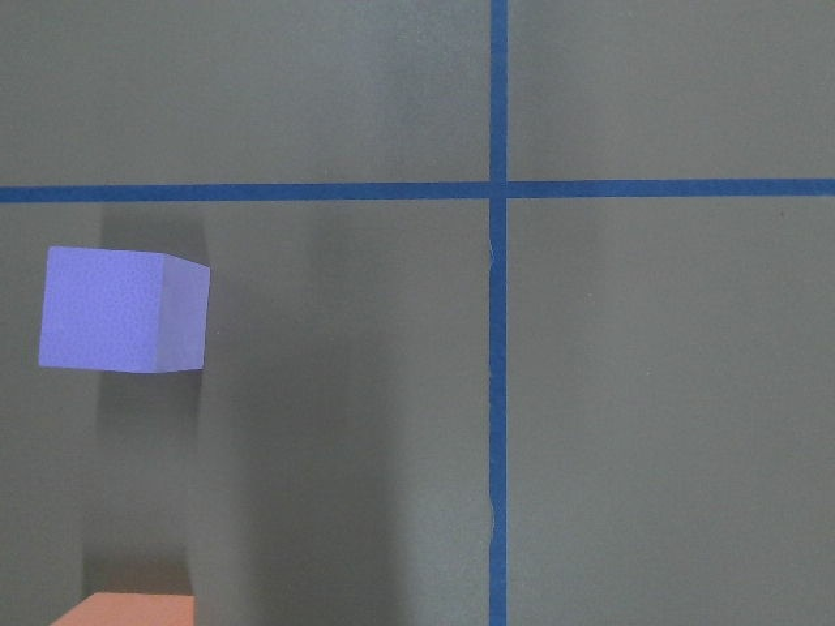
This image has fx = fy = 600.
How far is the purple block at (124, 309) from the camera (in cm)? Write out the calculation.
Physical size ~ 6.1 cm
Edge pixels: (120, 371), (129, 250)
Size in pixels = sqrt((129 - 120)**2 + (371 - 250)**2) = 121 px
Distance from the camera = focal length * physical size / size in pixels = 600 * 6.1 / 121 = 30.2 cm
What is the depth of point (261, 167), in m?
0.362
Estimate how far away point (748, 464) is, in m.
0.343
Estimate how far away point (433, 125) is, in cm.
35.8
